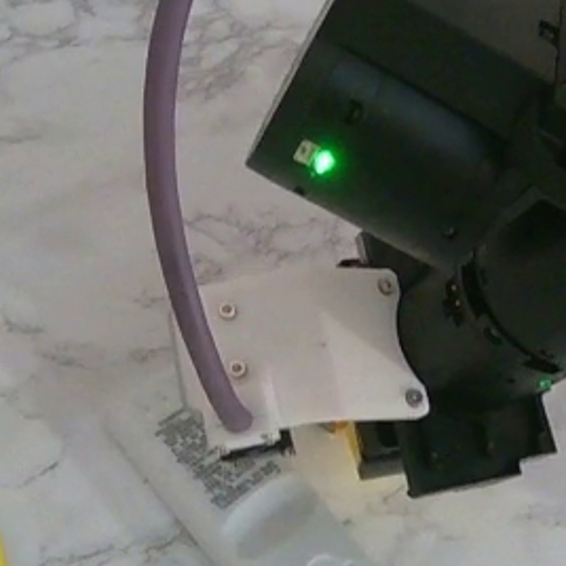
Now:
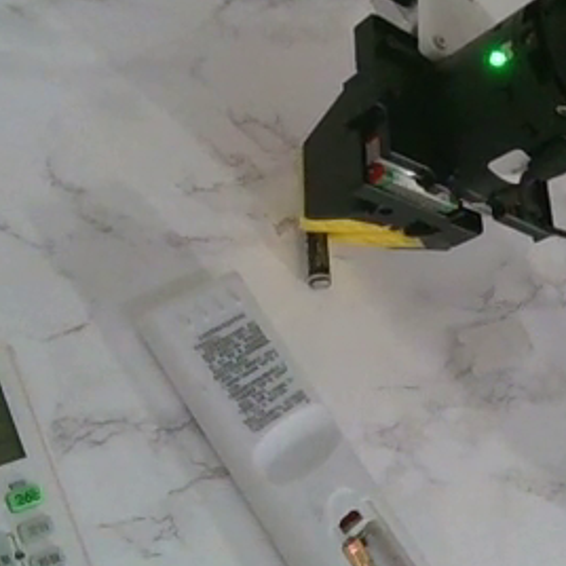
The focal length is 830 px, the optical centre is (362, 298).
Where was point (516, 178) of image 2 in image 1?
moved
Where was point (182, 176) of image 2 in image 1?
[139, 290]
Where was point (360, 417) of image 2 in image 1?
[358, 489]
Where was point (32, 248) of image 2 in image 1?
out of view
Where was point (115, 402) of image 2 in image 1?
[98, 532]
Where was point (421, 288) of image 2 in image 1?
hidden
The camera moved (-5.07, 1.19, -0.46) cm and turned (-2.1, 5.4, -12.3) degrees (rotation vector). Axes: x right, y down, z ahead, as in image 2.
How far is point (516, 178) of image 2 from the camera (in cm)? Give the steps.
Match in image 1: it moved, so can't triangulate
Estimated depth ~ 30.8 cm
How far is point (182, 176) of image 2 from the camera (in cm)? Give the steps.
Match in image 1: (139, 290)
Lens distortion: small
Without the rotation = (139, 290) rotated by (2.1, -5.4, 12.3) degrees = (63, 202)
Shift in x = 63 - 182 = -119 px
Pixels from centre = 63 - 362 = -299 px
Depth = (focal length * move right - pixels from centre * move ahead) / shift = (830 * (-5.07) - (-299) * (-0.46)) / (-119) = (-4208.1 - 137.54) / (-119) = -4345.64 / (-119) = 36.5 cm
